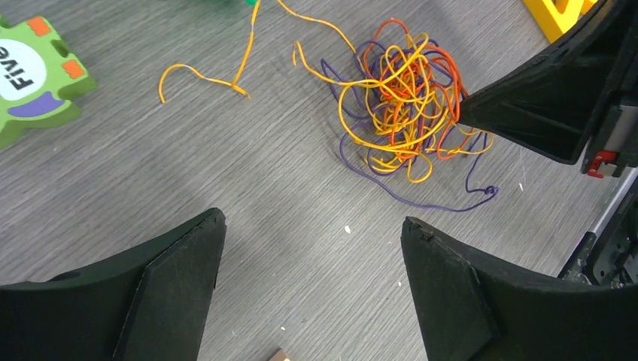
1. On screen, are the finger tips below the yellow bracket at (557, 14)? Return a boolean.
true
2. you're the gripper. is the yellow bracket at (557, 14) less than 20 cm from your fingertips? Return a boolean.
false
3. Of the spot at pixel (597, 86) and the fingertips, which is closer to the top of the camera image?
the spot at pixel (597, 86)
